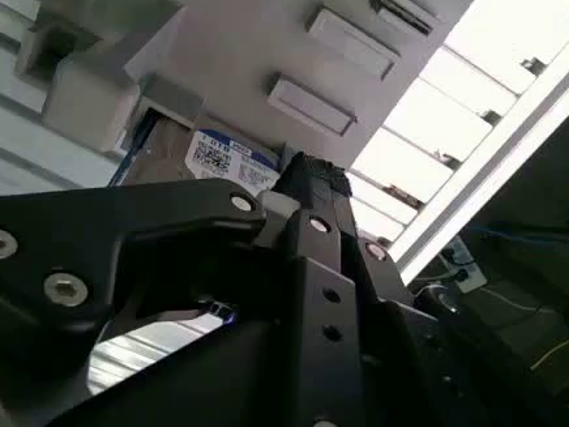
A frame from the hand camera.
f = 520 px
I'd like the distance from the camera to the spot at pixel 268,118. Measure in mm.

336

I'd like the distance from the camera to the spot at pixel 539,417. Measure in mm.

94

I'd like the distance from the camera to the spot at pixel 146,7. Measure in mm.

301

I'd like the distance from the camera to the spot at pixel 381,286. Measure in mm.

114

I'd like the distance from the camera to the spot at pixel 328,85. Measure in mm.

324

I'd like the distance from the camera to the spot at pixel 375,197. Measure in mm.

378

